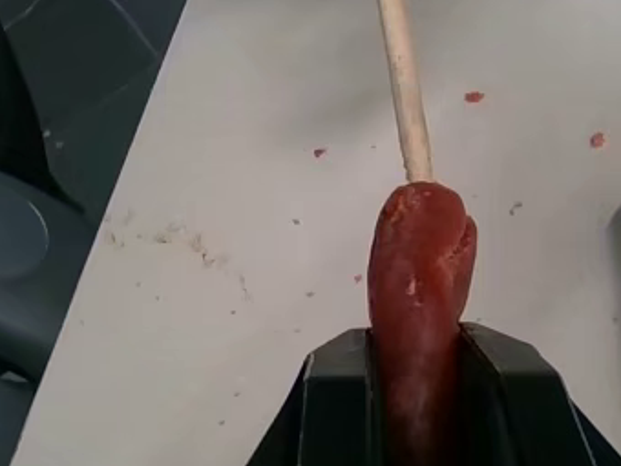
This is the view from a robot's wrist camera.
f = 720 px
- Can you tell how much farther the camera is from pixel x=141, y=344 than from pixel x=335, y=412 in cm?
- Approximately 13.5 cm
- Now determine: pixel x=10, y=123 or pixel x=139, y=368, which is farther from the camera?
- Pixel x=10, y=123
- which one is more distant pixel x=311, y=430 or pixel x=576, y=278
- Pixel x=576, y=278
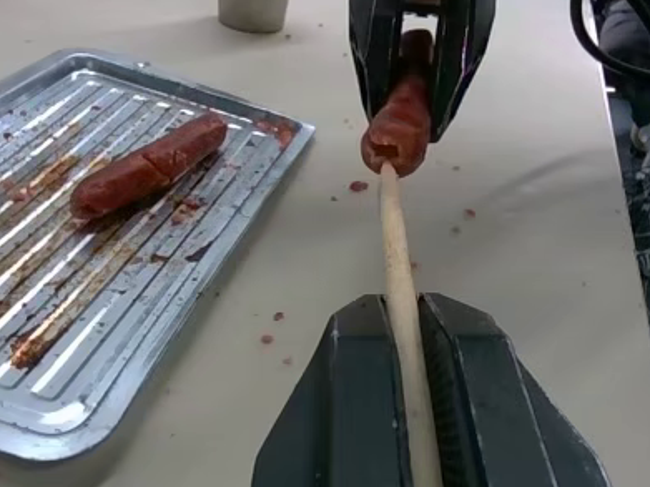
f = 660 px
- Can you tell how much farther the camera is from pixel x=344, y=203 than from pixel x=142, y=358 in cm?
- Approximately 10.1 cm
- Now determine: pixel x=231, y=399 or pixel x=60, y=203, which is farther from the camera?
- Pixel x=60, y=203
